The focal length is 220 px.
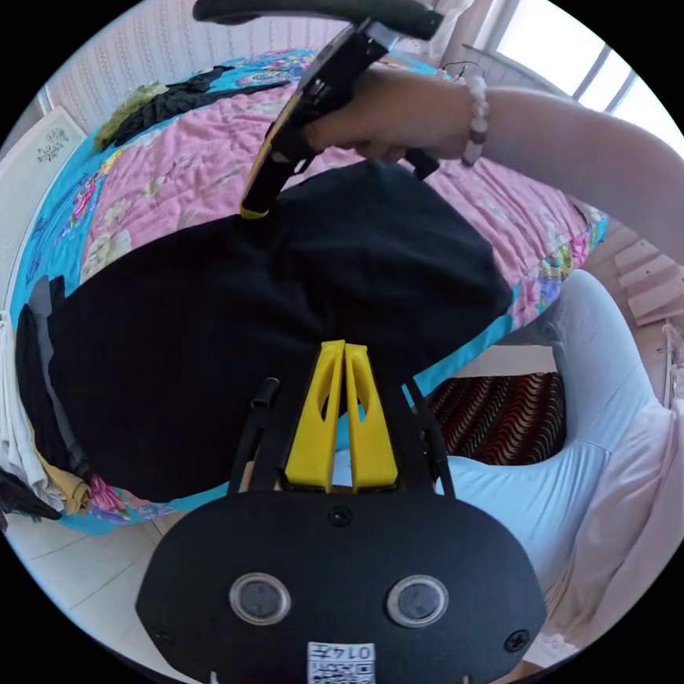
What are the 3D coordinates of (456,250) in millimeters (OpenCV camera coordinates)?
(144, -115, 242)

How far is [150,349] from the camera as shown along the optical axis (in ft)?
0.673

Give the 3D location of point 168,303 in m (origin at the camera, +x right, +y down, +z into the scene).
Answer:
(-0.209, -0.045, 0.217)

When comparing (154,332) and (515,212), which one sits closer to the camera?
(154,332)

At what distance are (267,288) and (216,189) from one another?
236 mm

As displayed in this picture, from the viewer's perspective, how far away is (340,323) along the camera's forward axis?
23.3cm

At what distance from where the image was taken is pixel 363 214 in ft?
0.825

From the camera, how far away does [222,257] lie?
9.12 inches

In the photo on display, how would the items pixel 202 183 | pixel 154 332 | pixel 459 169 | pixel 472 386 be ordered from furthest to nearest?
pixel 472 386 → pixel 459 169 → pixel 202 183 → pixel 154 332

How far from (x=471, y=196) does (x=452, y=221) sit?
168 millimetres

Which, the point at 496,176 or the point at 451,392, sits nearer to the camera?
the point at 496,176

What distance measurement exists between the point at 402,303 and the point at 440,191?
27.4 centimetres

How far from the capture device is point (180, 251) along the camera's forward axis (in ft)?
0.746

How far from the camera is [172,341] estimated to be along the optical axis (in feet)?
0.691

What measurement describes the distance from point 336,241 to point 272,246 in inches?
2.94

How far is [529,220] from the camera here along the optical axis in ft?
1.108

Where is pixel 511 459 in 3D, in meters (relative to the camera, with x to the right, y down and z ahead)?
(0.356, 0.250, 0.343)

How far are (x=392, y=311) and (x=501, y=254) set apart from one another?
10.35 inches

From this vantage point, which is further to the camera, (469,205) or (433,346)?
(469,205)

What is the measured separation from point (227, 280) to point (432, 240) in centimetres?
24.9

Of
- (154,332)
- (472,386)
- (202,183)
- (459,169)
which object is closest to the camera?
(154,332)

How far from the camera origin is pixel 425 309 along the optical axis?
9.23 inches

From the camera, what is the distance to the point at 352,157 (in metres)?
0.320
